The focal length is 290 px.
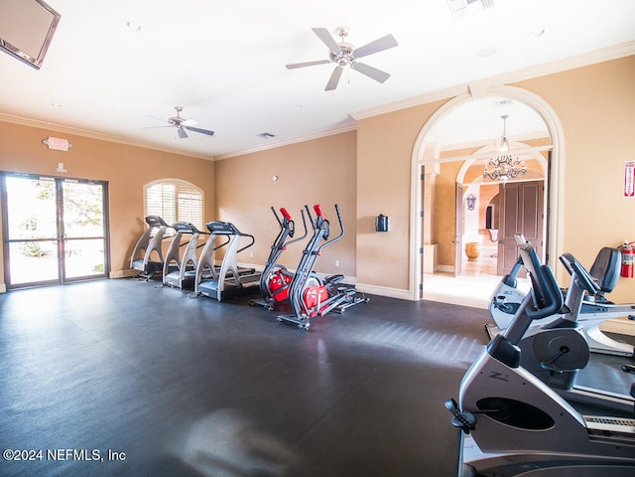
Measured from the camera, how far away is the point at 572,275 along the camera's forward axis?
2.52 m

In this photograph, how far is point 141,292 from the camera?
571 cm

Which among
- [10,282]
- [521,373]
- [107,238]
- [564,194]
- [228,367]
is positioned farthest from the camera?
[107,238]

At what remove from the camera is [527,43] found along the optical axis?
11.2 ft

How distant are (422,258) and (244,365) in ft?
11.8

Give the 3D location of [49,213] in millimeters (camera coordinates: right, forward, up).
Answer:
(-5794, 6191, 546)

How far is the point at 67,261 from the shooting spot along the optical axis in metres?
6.47

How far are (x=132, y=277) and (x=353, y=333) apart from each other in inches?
245

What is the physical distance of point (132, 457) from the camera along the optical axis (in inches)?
66.7

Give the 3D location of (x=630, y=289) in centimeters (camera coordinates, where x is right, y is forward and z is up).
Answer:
(388, 355, -63)

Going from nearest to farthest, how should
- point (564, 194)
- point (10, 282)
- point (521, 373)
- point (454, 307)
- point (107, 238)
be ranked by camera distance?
point (521, 373) < point (564, 194) < point (454, 307) < point (10, 282) < point (107, 238)

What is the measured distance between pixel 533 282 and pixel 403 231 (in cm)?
362

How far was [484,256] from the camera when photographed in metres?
12.0

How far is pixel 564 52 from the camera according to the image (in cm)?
362

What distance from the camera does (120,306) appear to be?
4.75 meters

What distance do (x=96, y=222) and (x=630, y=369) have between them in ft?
30.5

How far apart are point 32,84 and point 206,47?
3.17 metres

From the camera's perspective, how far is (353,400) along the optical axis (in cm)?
224

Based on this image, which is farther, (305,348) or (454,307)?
(454,307)

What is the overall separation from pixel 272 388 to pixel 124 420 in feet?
3.46

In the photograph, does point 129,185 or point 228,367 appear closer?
point 228,367

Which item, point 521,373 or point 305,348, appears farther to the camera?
point 305,348

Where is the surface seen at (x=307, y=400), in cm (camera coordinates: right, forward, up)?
(-8, 224, -127)
